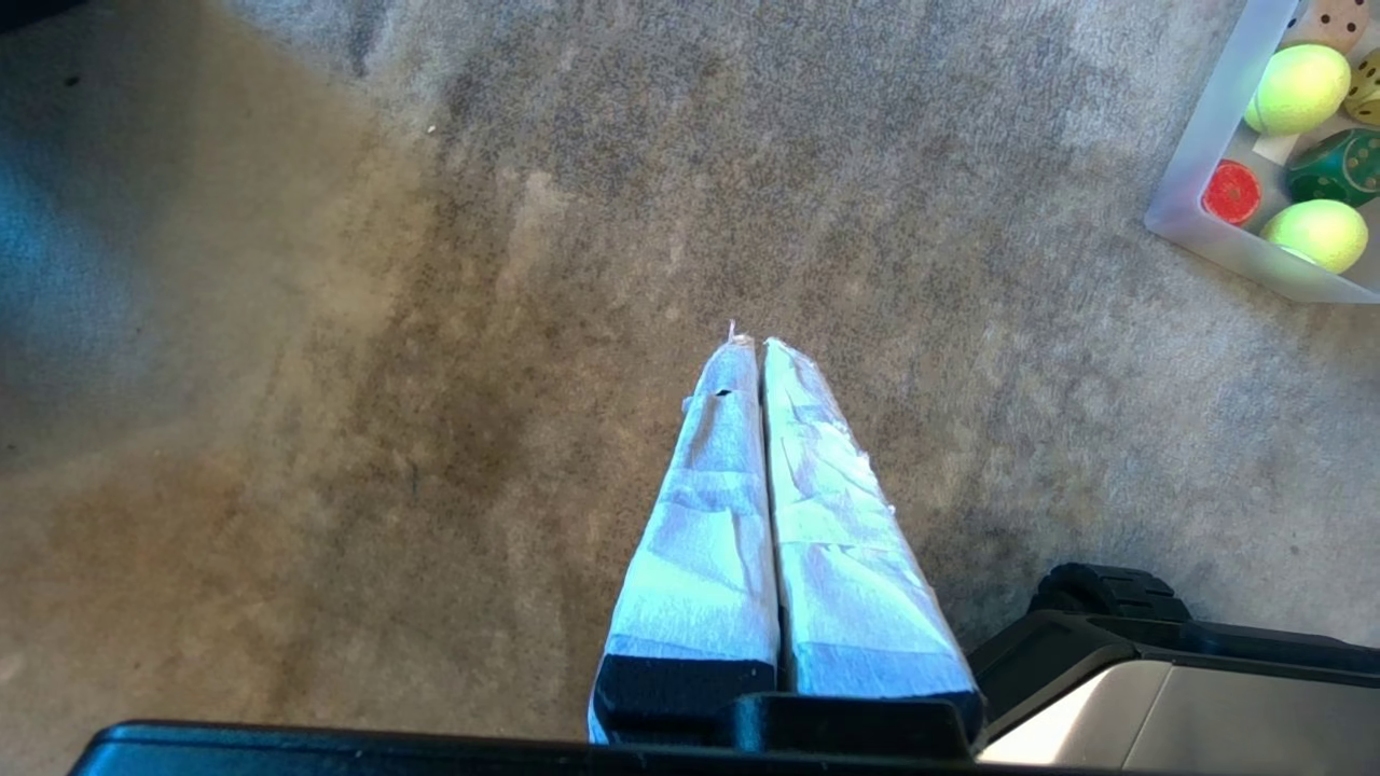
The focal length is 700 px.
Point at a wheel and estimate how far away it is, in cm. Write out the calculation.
Position in the image: (1085, 589)
Opposite edges: (1039, 585), (1174, 596)
Span in pixels = √((1174 − 1039)² + (596 − 585)²) = 135 px
True span ≈ 10.0 cm
Distance from the camera = focal length × true span ÷ span in pixels = 700 × 10.0 ÷ 135 = 51.9 cm
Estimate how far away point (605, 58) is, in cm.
56.8
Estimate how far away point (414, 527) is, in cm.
57.3
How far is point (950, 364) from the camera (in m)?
0.578
